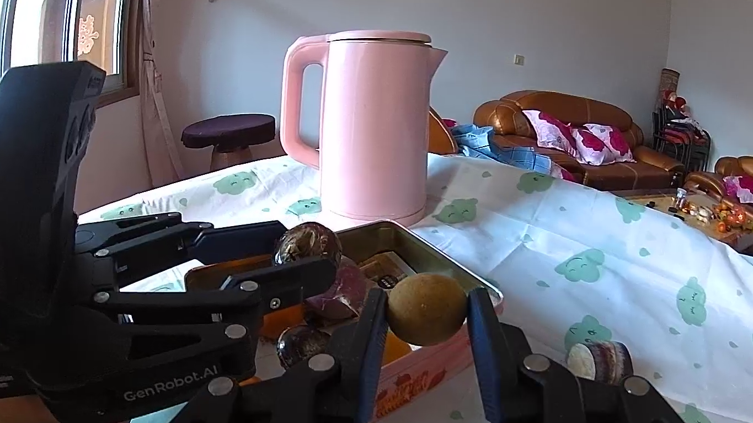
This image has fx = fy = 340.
Which one would leave more free room on a small plate if set down on it, the tall pink kettle or the brown fruit seen at (428, 304)? the brown fruit
Suppose the wrist-camera picture is spun 180 degrees. Of the tall pink kettle or the brown fruit seen at (428, 304), which ends up closer to the image's top? the brown fruit
If a grayscale depth render shows close things white and distant things black, which would be whiter, the tall pink kettle or the brown fruit seen at (428, 304)? the brown fruit
